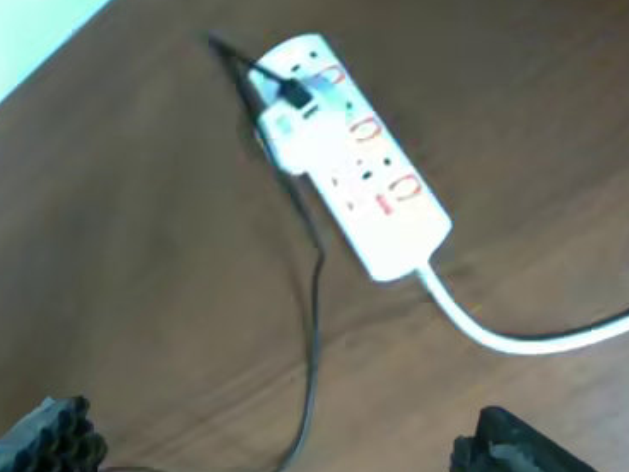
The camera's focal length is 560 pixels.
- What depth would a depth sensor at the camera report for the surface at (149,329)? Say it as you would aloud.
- four hundred seventy-eight millimetres
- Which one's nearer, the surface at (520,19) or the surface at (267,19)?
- the surface at (520,19)
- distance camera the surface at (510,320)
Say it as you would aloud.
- three hundred eighty-eight millimetres
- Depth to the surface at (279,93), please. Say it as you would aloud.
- four hundred fourteen millimetres
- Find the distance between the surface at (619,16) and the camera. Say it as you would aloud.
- three hundred ninety-eight millimetres
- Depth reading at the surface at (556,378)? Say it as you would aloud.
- three hundred seventy-four millimetres
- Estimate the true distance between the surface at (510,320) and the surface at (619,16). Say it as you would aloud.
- two hundred twenty-nine millimetres
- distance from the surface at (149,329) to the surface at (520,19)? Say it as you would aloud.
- three hundred eighty-nine millimetres
